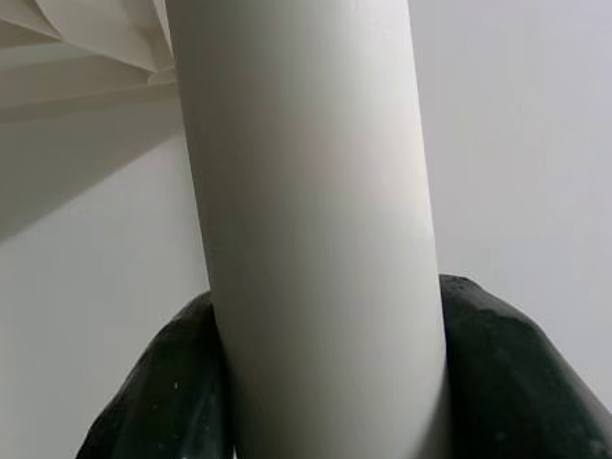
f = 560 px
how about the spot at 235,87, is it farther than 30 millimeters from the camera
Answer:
Yes.
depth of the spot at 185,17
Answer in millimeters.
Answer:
73 millimeters.
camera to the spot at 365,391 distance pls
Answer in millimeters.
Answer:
67 millimeters.
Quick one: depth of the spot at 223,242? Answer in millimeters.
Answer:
73 millimeters.
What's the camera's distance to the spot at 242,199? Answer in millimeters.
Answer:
70 millimeters.
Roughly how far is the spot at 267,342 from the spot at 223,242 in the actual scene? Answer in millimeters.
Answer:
14 millimeters.
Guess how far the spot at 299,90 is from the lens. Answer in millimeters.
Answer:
67 millimeters.
